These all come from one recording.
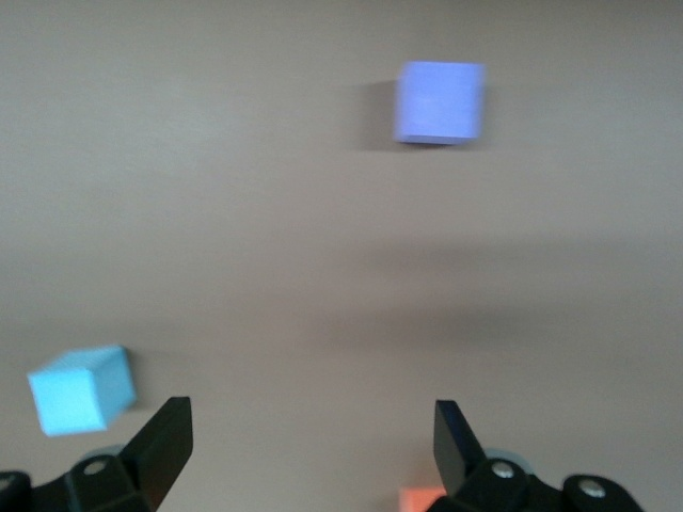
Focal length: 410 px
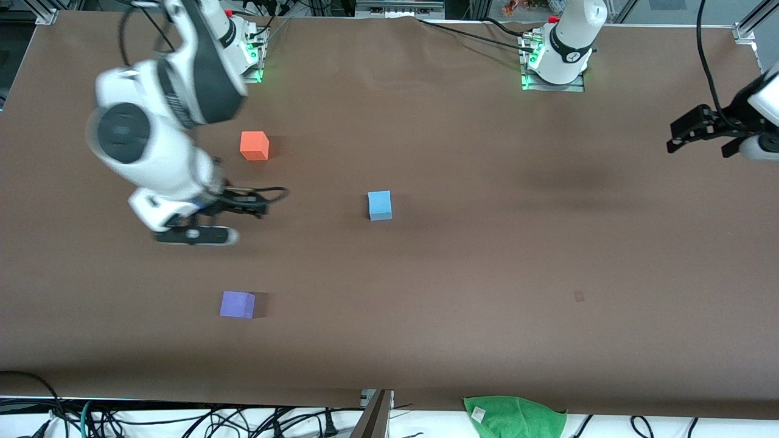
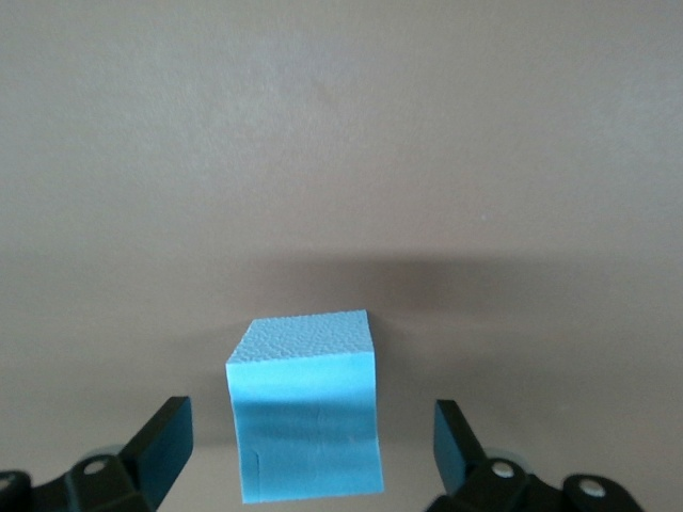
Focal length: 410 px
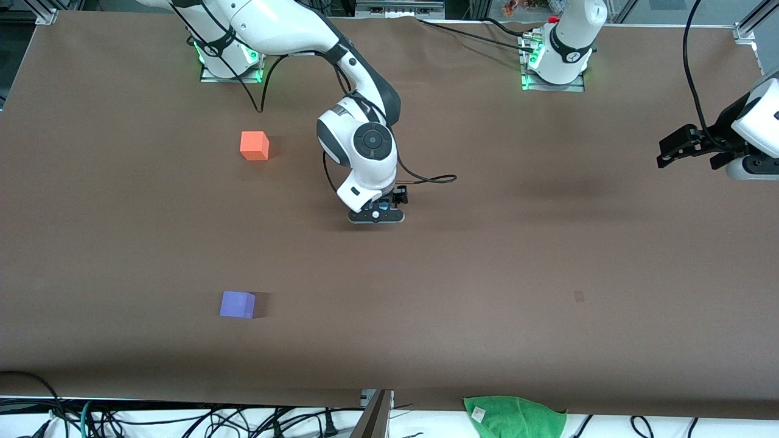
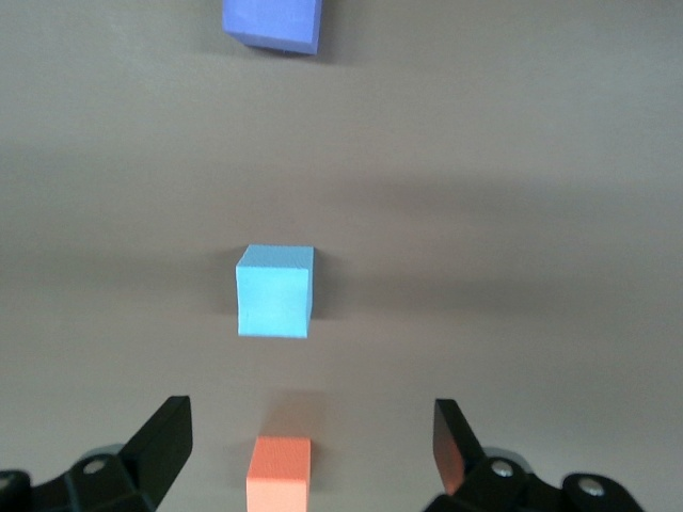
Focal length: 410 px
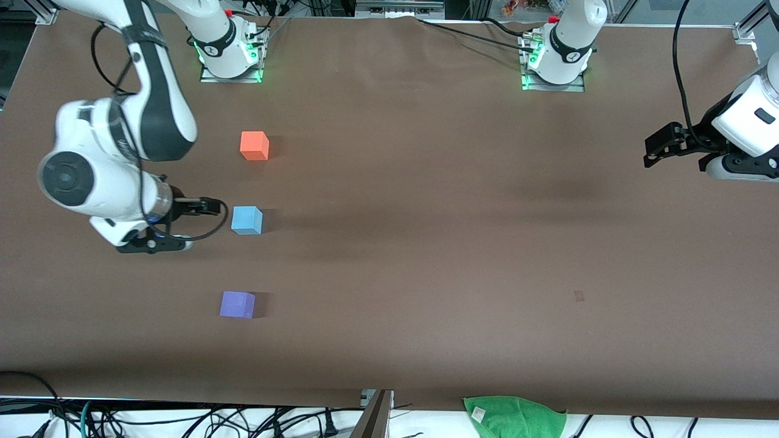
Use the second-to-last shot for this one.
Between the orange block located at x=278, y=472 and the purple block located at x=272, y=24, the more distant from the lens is the orange block.
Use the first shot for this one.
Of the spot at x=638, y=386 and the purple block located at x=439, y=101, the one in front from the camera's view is the purple block located at x=439, y=101.
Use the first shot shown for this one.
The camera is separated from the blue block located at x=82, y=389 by 15.3 in.
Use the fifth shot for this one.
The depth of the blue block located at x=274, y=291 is 13.2 in.
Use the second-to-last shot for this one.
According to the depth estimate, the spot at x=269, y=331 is 13.7 in from the camera.
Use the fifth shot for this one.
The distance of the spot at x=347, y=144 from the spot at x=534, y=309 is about 9.7 in.
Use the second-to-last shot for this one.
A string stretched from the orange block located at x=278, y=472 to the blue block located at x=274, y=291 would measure 8.2 in.
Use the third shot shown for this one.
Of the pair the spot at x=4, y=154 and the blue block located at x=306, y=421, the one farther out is the spot at x=4, y=154.
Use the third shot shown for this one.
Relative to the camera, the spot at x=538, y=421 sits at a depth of 9.0 in.
